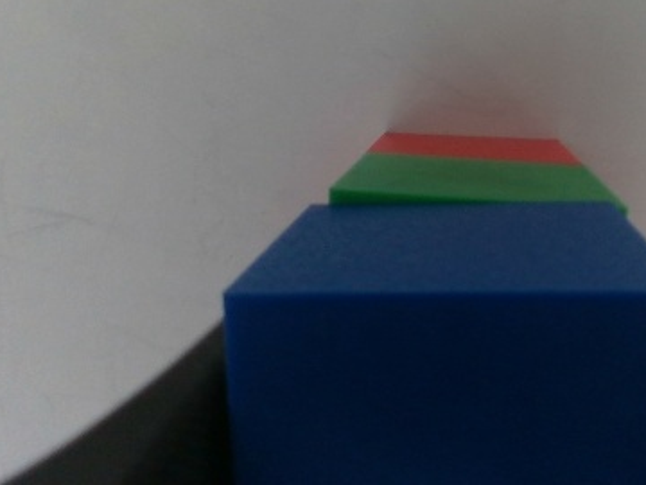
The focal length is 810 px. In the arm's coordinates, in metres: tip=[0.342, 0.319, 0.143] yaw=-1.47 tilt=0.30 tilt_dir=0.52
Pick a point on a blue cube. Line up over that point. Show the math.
Blue cube: at (453, 360)
Spot straight below the gripper: (454, 376)
Gap right in the picture ~ 0.001 m
Gap up in the picture ~ 0.009 m
Picture right, in the arm's axes = (cos(yaw), sin(yaw)) = (cos(-1.47), sin(-1.47)) = (0.101, -0.995)
Picture up, in the arm's axes = (-sin(yaw), cos(yaw)) = (0.995, 0.101)
Move = gap right * picture right + gap up * picture up = 0.001 * (0.101, -0.995) + 0.009 * (0.995, 0.101) = (0.009, 0.000) m
New position = tip + move = (0.342, 0.319) + (0.009, 0.000) = (0.351, 0.319) m
Length of the move = sqrt(0.009**2 + 0.000**2) = 0.009 m
Lined up before moving (within 0.02 m)? 0.009 < 0.02, so yes
